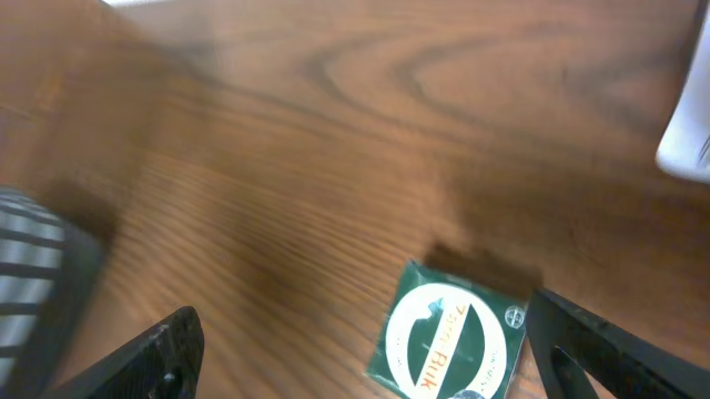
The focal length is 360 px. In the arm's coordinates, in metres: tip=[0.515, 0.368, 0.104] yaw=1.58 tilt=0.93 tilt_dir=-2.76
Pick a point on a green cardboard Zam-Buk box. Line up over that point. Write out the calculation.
Green cardboard Zam-Buk box: at (449, 343)
Where the gripper would land: (435, 341)
Error right in the image ≈ 0.006 m
Error up in the image ≈ -0.001 m
Image right, in the arm's axes = (cos(yaw), sin(yaw)) = (cos(1.58), sin(1.58)) = (-0.009, 1.000)
Image up, in the arm's axes = (-sin(yaw), cos(yaw)) = (-1.000, -0.009)
Move = error right × image right + error up × image up = 0.006 × (-0.009, 1.000) + (-0.001) × (-1.000, -0.009) = (0.001, 0.006) m
Target = tip + move = (0.515, 0.368) + (0.001, 0.006) = (0.516, 0.374) m
Length of the move = √(0.001² + 0.006²) = 0.006 m
Lined up already (within 0.02 m)? 0.006 < 0.02, so yes
